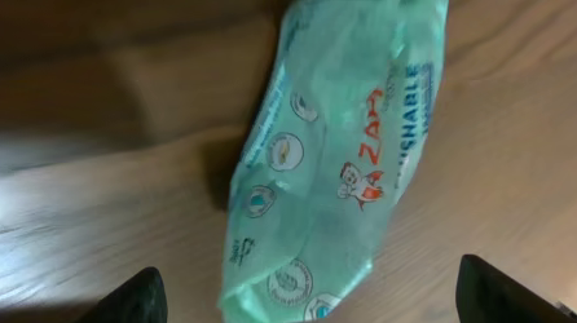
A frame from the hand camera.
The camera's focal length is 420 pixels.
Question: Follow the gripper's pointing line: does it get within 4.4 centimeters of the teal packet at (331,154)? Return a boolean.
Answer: true

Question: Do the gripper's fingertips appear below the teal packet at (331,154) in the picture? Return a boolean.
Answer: true

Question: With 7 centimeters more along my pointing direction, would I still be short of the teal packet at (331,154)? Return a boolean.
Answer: false

